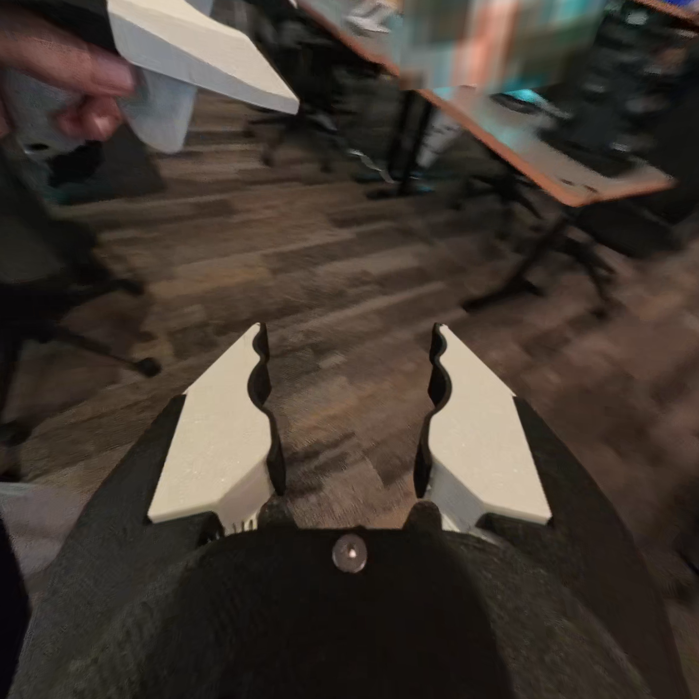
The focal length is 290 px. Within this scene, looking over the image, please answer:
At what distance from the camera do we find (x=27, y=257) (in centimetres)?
70.3

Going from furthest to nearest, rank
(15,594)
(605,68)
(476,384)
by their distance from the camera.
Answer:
(605,68)
(15,594)
(476,384)

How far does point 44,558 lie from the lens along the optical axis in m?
0.376

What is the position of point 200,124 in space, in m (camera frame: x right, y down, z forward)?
(-1.068, -1.607, 2.096)

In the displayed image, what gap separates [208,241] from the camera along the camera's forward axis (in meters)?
1.496

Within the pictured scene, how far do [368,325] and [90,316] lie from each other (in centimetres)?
114.4

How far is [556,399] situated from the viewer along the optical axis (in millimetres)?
1384

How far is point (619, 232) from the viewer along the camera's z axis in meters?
1.403

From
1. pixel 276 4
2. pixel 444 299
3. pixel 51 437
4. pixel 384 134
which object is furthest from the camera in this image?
pixel 384 134

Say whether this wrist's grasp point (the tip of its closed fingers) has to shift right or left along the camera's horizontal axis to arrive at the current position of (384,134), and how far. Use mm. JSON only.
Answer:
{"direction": "right", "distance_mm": 310}

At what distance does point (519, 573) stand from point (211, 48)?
17.8cm

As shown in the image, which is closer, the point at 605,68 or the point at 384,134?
the point at 605,68

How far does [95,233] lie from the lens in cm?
138.2

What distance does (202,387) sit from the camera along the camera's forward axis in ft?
0.297

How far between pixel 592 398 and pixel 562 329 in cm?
42.5

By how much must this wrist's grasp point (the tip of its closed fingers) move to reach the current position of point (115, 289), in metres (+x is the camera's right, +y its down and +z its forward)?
(-0.989, -0.238, 1.089)

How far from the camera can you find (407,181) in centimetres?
201.2

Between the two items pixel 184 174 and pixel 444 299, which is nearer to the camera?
pixel 444 299

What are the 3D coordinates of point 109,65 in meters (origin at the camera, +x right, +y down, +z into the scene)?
(-0.090, -0.106, 0.110)

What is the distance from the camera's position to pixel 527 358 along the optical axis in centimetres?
148.4

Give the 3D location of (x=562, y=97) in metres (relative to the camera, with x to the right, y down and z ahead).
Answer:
(1.143, -1.356, 1.575)

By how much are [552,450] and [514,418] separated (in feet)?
0.037

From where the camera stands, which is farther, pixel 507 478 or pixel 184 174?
pixel 184 174

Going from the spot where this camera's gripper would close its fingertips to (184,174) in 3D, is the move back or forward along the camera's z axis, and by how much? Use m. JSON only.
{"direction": "forward", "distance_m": 1.600}

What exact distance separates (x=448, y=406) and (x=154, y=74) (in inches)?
6.69

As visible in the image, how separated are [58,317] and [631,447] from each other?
2.456 meters

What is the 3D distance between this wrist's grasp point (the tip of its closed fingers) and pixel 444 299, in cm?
156.1
